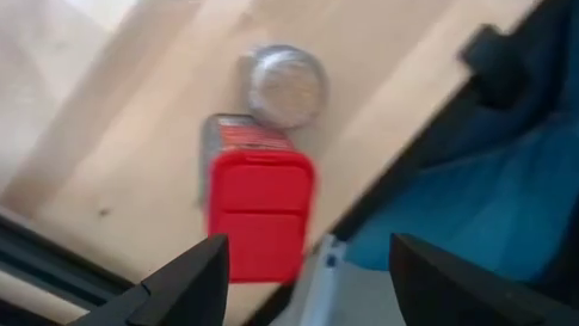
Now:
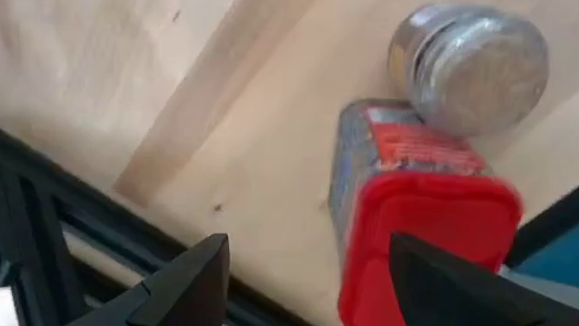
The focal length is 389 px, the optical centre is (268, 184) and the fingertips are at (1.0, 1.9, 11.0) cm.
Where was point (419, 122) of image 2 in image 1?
[255, 125]
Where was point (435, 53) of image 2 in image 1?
[255, 71]
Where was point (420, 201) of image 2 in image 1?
[251, 168]
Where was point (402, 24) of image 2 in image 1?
[240, 58]
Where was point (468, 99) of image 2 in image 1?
[277, 102]
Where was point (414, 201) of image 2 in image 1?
[247, 169]
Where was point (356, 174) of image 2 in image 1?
[209, 160]
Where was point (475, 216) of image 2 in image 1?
[287, 177]
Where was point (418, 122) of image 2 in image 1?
[254, 125]
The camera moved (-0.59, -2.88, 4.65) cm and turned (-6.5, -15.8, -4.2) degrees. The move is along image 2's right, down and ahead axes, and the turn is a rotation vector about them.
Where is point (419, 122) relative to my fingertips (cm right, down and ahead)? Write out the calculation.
In image 1: (255, 125)
Lens distortion: small
With the camera's turn undone = (255, 125) rotated by (6.5, 15.8, 4.2) degrees = (372, 79)
Parallax in x = 372 - 419 = -47 px
Pixels from centre = 372 - 268 = 104 px
Depth = (focal length × move right - pixels from centre × move ahead) / parallax = (389 × (-0.59) - 104 × 4.65) / (-47) = (-229.51 - 483.6) / (-47) = -713.11 / (-47) = 15.2 cm
Right of the camera = (x - centre x) × depth / focal length = (419 - 268) × 15.2 / 389 = 5.9 cm
Down from the camera = (y - centre y) × depth / focal length = (122 - 184) × 15.2 / 389 = -2.4 cm
Offset = (right, down, depth) - fingertips = (5.9, -2.4, 15.2) - (1.0, 1.9, 11.0) = (4.9, -4.3, 4.2) cm
Between the fingers? no
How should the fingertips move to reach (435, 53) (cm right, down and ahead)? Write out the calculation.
In image 1: (255, 71)
Lens distortion: small
With the camera's turn undone = (255, 71) rotated by (6.5, 15.8, 4.2) degrees = (377, 20)
Parallax in x = 377 - 435 = -58 px
Pixels from centre = 377 - 268 = 109 px
Depth = (focal length × move right - pixels from centre × move ahead) / parallax = (389 × (-0.59) - 109 × 4.65) / (-58) = (-229.51 - 506.85) / (-58) = -736.36 / (-58) = 12.7 cm
Right of the camera = (x - centre x) × depth / focal length = (435 - 268) × 12.7 / 389 = 5.5 cm
Down from the camera = (y - centre y) × depth / focal length = (53 - 184) × 12.7 / 389 = -4.3 cm
Offset = (right, down, depth) - fingertips = (5.5, -4.3, 12.7) - (1.0, 1.9, 11.0) = (4.5, -6.2, 1.7) cm
Between the fingers? no
